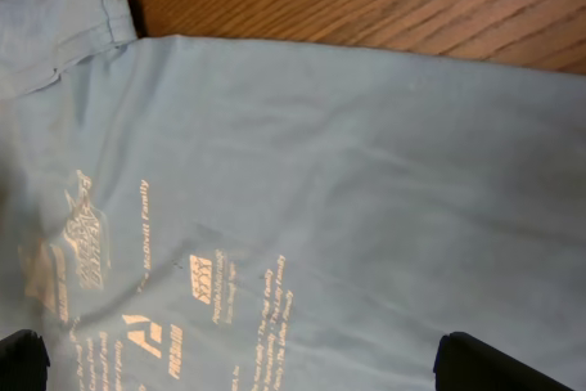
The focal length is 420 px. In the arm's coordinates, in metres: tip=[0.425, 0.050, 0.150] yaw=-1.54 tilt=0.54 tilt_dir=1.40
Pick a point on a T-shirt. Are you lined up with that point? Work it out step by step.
T-shirt: at (283, 207)
Spot straight below the gripper: (391, 185)
Offset right in the image: about -0.064 m
Offset up in the image: about -0.025 m
Image right, in the arm's axes = (cos(yaw), sin(yaw)) = (cos(-1.54), sin(-1.54)) = (0.031, -1.000)
Image up, in the arm's axes = (-sin(yaw), cos(yaw)) = (1.000, 0.031)
Move = offset right * image right + offset up * image up = -0.064 * (0.031, -1.000) + (-0.025) * (1.000, 0.031) = (-0.027, 0.063) m
New position = tip + move = (0.425, 0.050) + (-0.027, 0.063) = (0.398, 0.113) m
Length of the move = sqrt((-0.027)^2 + 0.063^2) = 0.069 m
Lined up (within 0.02 m)? 0.069 >= 0.02, so no
